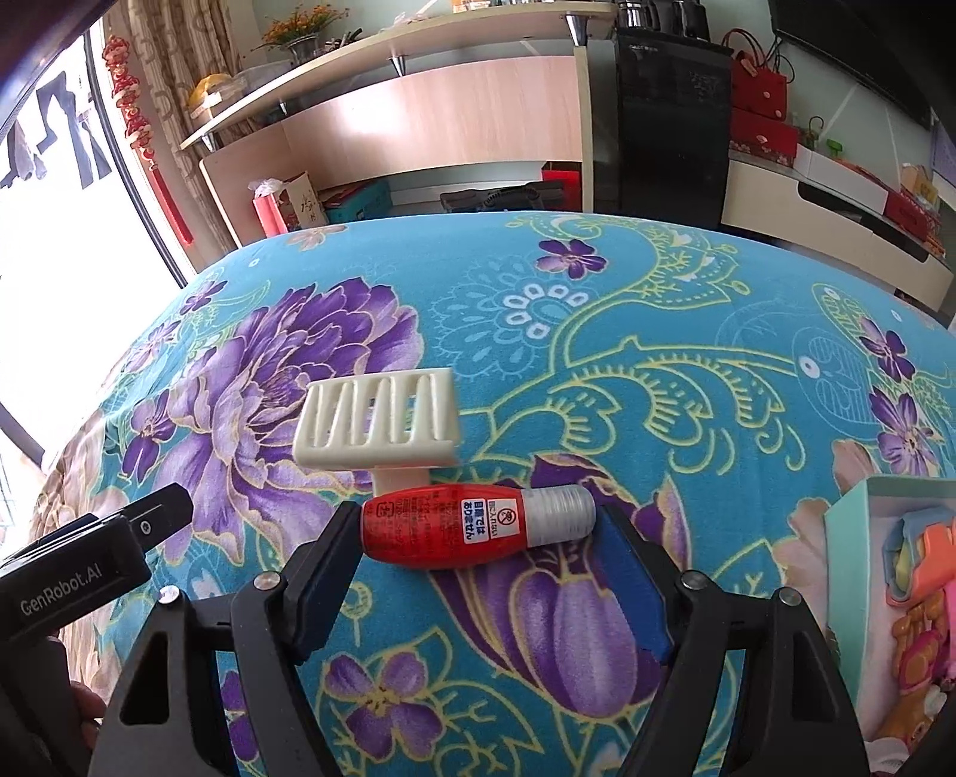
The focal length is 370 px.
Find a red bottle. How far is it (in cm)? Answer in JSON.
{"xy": [456, 524], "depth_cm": 10.6}
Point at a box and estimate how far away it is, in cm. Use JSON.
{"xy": [363, 201], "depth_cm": 128.4}
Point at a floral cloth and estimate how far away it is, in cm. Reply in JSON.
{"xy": [718, 384], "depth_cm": 14.2}
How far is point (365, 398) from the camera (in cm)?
10.9
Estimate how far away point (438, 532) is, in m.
0.105
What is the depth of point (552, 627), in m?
0.101
